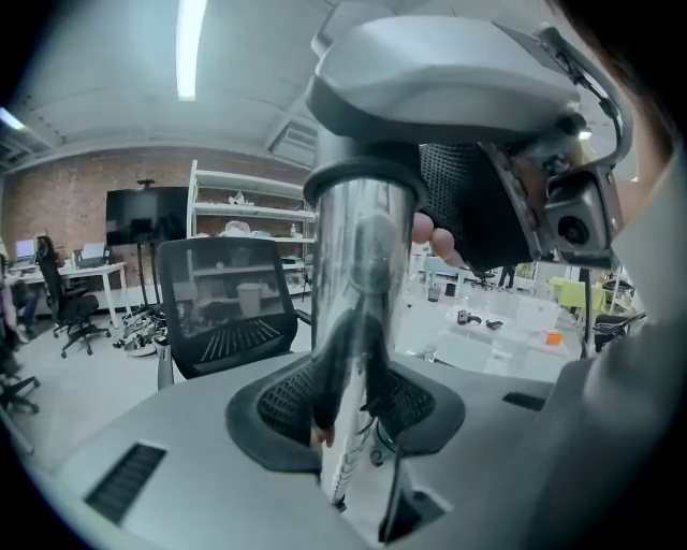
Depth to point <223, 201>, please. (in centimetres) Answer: 230.1 cm
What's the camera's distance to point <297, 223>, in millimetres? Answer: 3297 mm
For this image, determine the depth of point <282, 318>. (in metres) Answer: 0.680 m
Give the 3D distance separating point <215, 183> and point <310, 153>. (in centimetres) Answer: 176.1 cm
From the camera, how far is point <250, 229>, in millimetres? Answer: 2690 mm
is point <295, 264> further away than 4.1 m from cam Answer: nope
